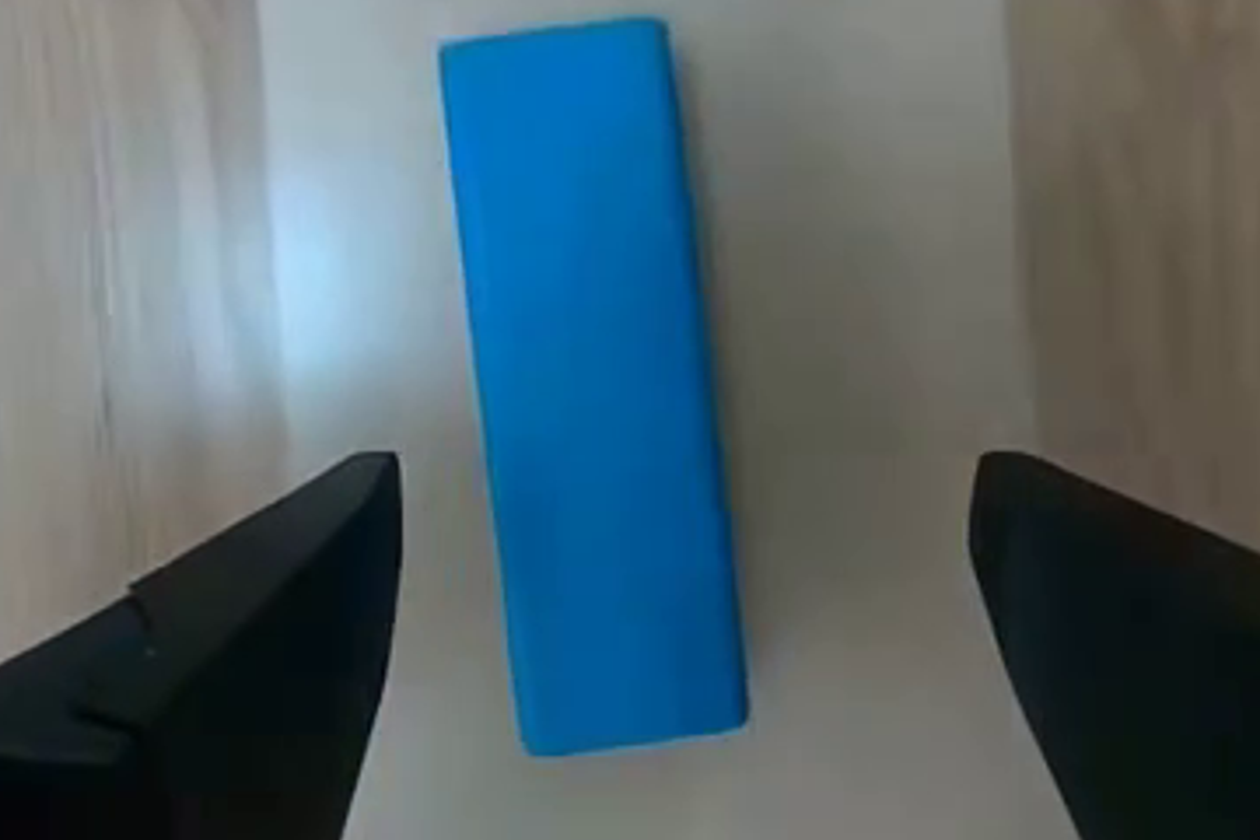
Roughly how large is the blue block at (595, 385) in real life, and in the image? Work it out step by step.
True span: about 8.1 cm
Opposite edges: (553, 29), (637, 742)
Span in pixels = sqrt((637 - 553)^2 + (742 - 29)^2) = 718 px
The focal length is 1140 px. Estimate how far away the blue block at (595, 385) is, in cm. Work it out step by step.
Depth = focal length * true span / span in pixels = 1140 * 8.1 / 718 = 12.9 cm
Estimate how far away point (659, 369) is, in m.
0.13
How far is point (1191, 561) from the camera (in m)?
0.08
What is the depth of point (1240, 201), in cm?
13.4
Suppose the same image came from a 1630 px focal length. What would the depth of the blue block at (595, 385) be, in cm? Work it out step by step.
Depth = focal length * true span / span in pixels = 1630 * 8.1 / 718 = 18.4 cm
